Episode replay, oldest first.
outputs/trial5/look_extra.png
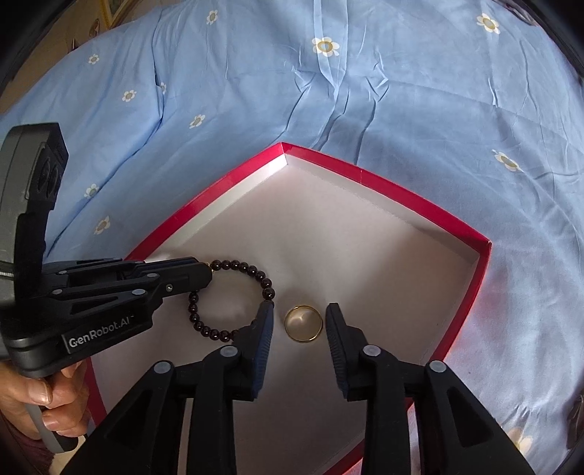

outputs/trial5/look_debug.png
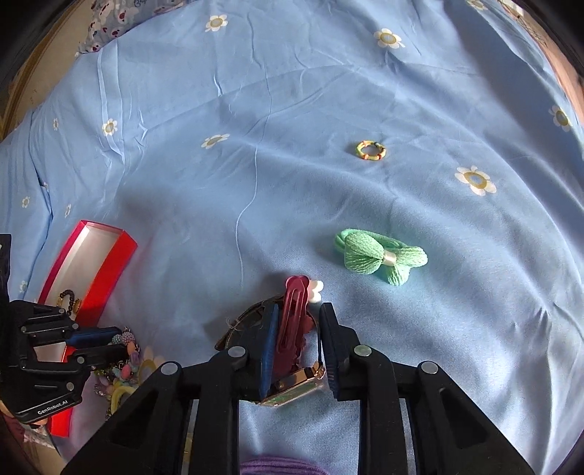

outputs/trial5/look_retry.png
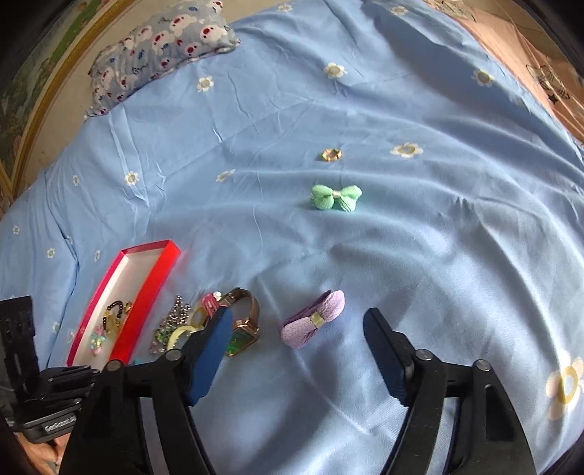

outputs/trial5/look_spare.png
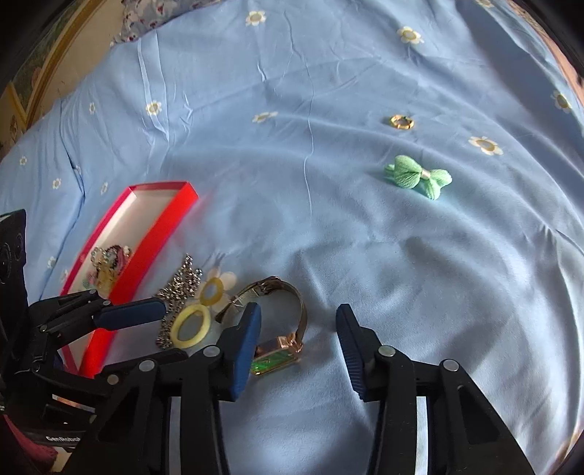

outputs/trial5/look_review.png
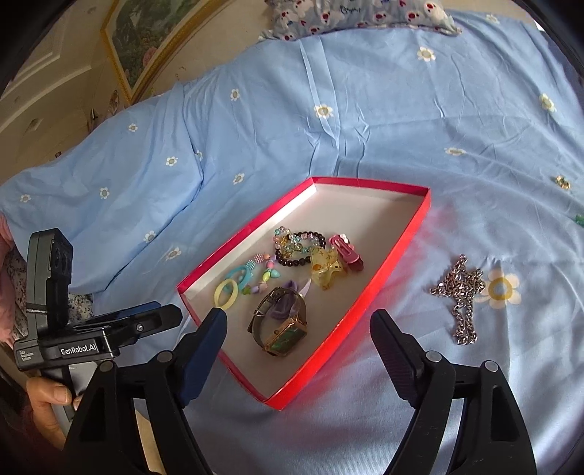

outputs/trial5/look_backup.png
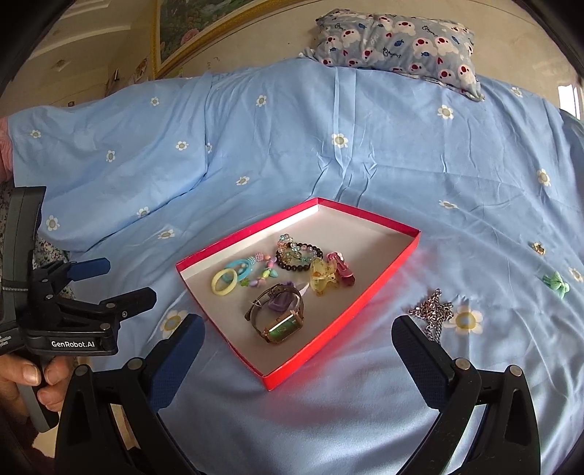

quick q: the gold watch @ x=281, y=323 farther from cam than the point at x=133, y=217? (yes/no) no
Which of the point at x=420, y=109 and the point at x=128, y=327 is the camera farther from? Of the point at x=420, y=109 and the point at x=128, y=327, the one with the larger depth is the point at x=420, y=109.
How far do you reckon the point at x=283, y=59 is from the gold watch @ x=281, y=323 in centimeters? The distance separating the point at x=283, y=59 and the gold watch @ x=281, y=323 is roughly 104.3 cm.
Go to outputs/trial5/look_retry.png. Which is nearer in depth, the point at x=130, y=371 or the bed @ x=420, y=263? Measured from the camera, the closer of the point at x=130, y=371 and the bed @ x=420, y=263 is the point at x=130, y=371.
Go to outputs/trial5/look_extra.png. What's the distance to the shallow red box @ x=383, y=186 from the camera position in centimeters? The camera sees the shallow red box @ x=383, y=186 at a depth of 16.0 cm.
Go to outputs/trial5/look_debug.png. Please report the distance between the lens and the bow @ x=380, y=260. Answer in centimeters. From where the picture was taken, the bow @ x=380, y=260 is about 10.6 cm away.
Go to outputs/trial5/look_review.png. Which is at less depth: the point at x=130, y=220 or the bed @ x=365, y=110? The nearer to the camera, of the point at x=130, y=220 and the bed @ x=365, y=110, is the bed @ x=365, y=110.
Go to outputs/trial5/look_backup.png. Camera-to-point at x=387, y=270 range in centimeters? Seen from the camera, the point at x=387, y=270 lies at a depth of 23.5 cm.
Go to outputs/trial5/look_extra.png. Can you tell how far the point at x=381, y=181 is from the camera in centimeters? Measured from the camera, the point at x=381, y=181 is 15.8 cm away.
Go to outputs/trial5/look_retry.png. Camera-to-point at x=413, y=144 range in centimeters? The depth of the point at x=413, y=144 is 26.4 cm.
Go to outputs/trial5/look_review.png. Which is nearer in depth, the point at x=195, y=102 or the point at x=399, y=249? Between the point at x=195, y=102 and the point at x=399, y=249, the one more in the foreground is the point at x=399, y=249.
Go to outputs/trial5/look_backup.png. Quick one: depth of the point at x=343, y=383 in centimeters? The point at x=343, y=383 sits 15.0 cm from the camera.
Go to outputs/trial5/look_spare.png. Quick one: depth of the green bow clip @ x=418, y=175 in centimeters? From where the picture was taken, the green bow clip @ x=418, y=175 is about 13.6 cm away.
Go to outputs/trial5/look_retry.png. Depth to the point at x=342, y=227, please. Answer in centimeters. The camera sees the point at x=342, y=227 at a depth of 20.2 cm.
